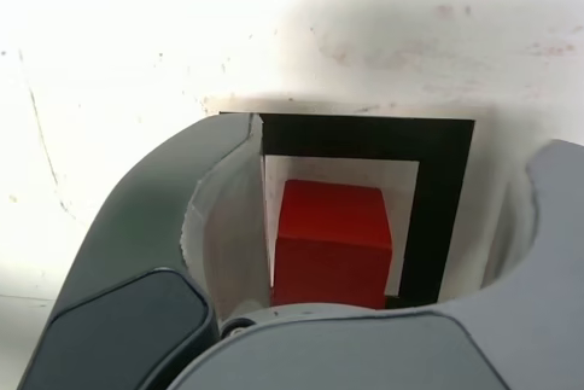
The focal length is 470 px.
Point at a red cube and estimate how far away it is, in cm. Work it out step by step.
Pixel: (333, 245)
Opposite edges: (277, 241), (391, 249)
Size in the image = sqrt((391 - 277)**2 + (249 - 241)**2) = 114 px
True size ~ 3.9 cm
Depth = focal length * true size / size in the image = 470 * 3.9 / 114 = 16.1 cm
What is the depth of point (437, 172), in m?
0.187
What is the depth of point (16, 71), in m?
0.191
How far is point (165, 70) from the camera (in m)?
0.183
